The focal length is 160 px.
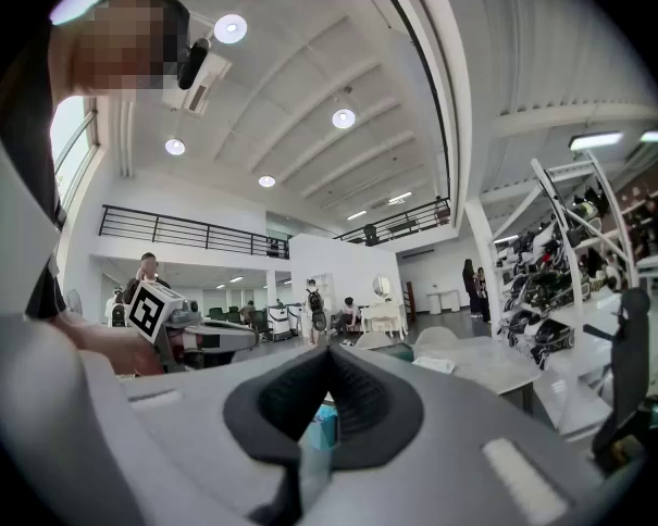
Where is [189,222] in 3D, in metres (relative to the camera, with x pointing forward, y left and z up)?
(4.088, 4.283, 1.265)

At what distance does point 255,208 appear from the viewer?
5.988 m

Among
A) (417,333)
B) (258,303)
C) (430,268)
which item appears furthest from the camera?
(258,303)

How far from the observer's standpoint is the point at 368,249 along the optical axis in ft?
15.004

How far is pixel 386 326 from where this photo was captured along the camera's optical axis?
3.779 metres

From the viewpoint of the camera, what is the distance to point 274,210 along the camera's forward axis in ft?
21.863

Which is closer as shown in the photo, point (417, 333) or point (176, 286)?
point (417, 333)

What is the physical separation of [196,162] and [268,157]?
105.43 inches

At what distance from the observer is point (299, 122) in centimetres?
428.5

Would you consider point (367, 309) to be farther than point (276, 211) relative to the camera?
No

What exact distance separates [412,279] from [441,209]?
2873 mm

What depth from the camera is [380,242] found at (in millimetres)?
5919

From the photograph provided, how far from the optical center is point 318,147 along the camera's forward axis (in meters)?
5.198

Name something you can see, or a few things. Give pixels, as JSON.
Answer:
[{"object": "pack", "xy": [434, 366]}]

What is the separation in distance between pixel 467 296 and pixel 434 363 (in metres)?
6.152

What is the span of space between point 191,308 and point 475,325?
15.743 ft

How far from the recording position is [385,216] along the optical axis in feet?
28.693

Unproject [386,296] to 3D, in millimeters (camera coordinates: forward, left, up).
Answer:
(4098, -1503, -865)
